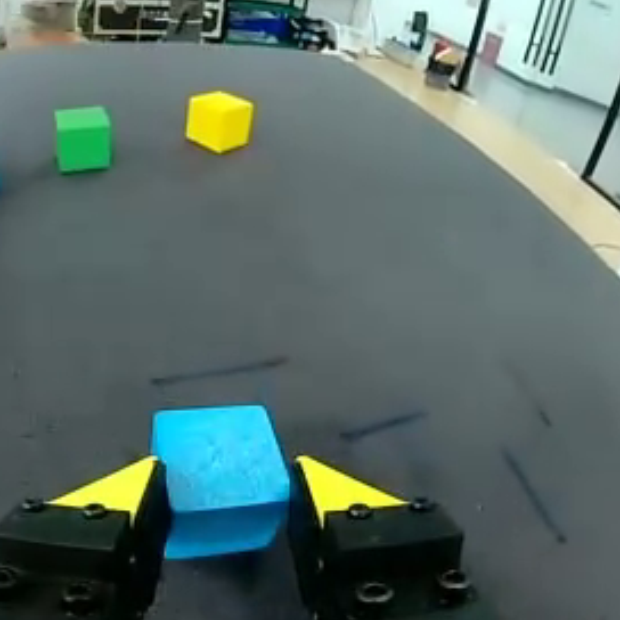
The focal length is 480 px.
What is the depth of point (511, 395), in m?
0.18
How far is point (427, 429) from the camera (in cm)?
16.2
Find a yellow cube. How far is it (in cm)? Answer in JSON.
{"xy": [222, 121], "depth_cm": 29.4}
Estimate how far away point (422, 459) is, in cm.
15.1
